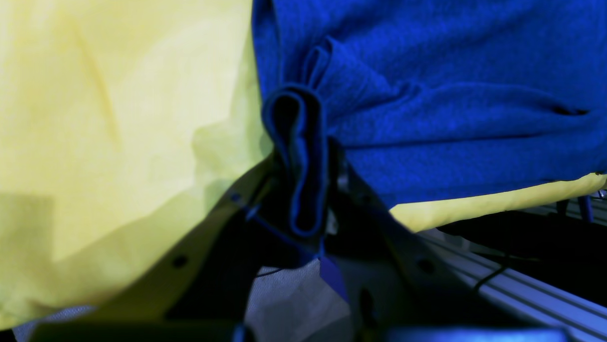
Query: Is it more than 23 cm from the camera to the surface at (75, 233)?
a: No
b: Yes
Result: a: No
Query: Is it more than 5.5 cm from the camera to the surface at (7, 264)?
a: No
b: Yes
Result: b: Yes
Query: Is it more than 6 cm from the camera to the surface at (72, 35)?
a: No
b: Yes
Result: b: Yes
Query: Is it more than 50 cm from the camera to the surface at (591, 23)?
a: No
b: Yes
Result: a: No
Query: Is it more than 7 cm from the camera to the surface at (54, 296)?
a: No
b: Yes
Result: b: Yes
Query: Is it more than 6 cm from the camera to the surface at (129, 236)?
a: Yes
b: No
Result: a: Yes
